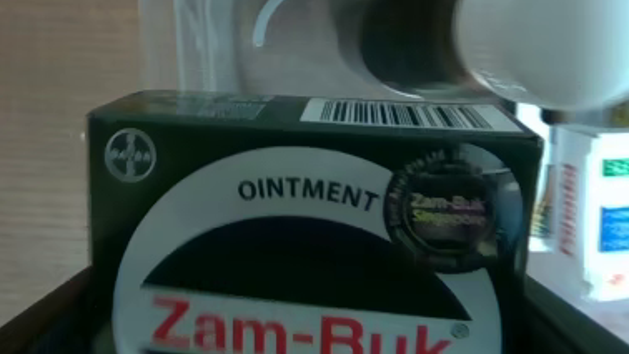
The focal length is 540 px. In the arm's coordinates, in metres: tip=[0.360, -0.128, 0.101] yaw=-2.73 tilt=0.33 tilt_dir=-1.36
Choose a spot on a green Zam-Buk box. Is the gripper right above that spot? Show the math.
Green Zam-Buk box: pixel (310, 223)
Where the gripper would land: (281, 293)
Gap right in the image ≈ 0.002 m
Gap up in the image ≈ 0.020 m
Image right, in the arm's axes = (cos(yaw), sin(yaw)) = (cos(-2.73), sin(-2.73)) = (-0.916, -0.400)
Image up, in the arm's axes = (-sin(yaw), cos(yaw)) = (0.400, -0.916)
Move = gap right × image right + gap up × image up = 0.002 × (-0.916, -0.400) + 0.020 × (0.400, -0.916) = (0.006, -0.019) m
Target = tip + move = (0.360, -0.128) + (0.006, -0.019) = (0.366, -0.147) m
Distance to move = √(0.006² + (-0.019)²) = 0.01992 m
Lined up (within 0.02 m)? 0.01992 < 0.02, so yes
